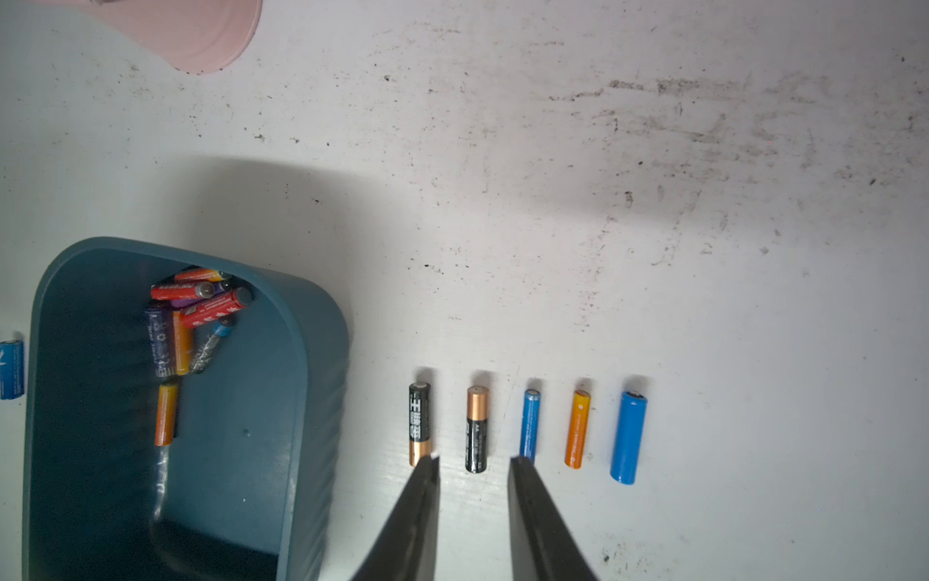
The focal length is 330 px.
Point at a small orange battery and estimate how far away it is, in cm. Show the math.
Pixel: (582, 398)
Endpoints: (572, 468), (583, 390)
Size in pixels = √((583 - 572)² + (468 - 390)²) = 79 px
Physical size ≈ 4.6 cm
Depth = focal length × physical size / size in pixels = 330 × 4.6 / 79 = 19.2 cm
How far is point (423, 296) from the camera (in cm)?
21.4
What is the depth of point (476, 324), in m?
0.210
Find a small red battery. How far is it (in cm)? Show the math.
Pixel: (230, 301)
Endpoints: (182, 321), (251, 294)
Size in pixels = √((251 - 182)² + (321 - 294)²) = 74 px
Physical size ≈ 5.1 cm
Depth = focal length × physical size / size in pixels = 330 × 5.1 / 74 = 22.7 cm
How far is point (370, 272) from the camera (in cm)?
21.7
